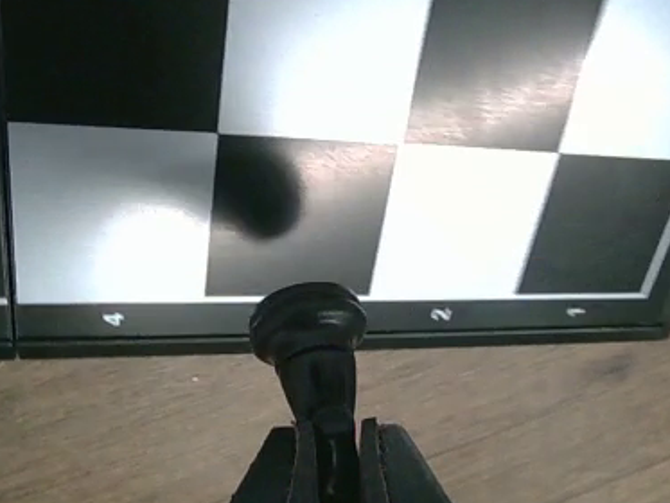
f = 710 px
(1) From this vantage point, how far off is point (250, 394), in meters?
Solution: Close to 0.163 m.
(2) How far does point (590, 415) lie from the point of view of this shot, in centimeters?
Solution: Approximately 19.6 cm.
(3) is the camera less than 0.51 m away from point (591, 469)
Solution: yes
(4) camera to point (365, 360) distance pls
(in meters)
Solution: I'd say 0.166 m.
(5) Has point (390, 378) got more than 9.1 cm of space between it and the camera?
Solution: yes
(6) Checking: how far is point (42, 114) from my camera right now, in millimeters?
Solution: About 104 mm from the camera.
